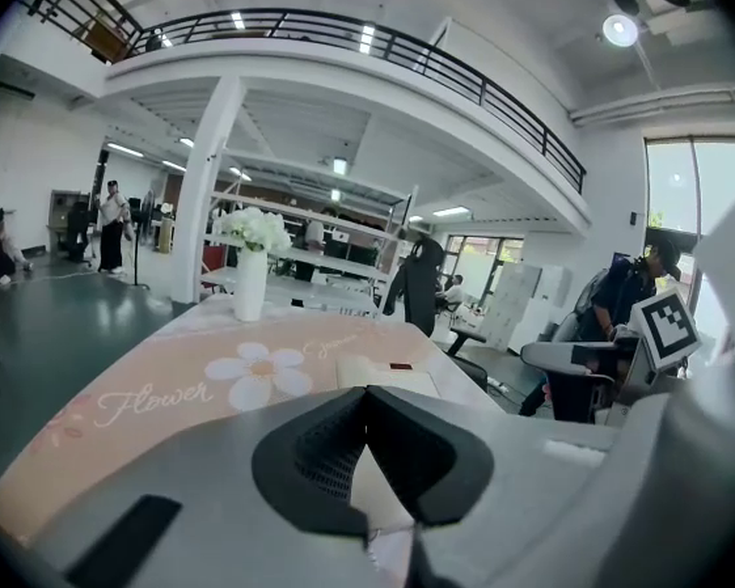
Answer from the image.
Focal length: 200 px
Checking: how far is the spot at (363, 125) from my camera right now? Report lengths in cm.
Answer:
205.2 centimetres
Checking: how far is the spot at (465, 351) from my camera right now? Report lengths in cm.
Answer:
272.1 centimetres
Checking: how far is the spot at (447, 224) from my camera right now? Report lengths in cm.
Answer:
501.2 centimetres
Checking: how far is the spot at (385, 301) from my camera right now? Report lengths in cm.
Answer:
212.2 centimetres
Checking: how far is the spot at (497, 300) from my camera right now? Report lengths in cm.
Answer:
335.9 centimetres
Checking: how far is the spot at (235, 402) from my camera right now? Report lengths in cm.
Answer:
21.7 centimetres
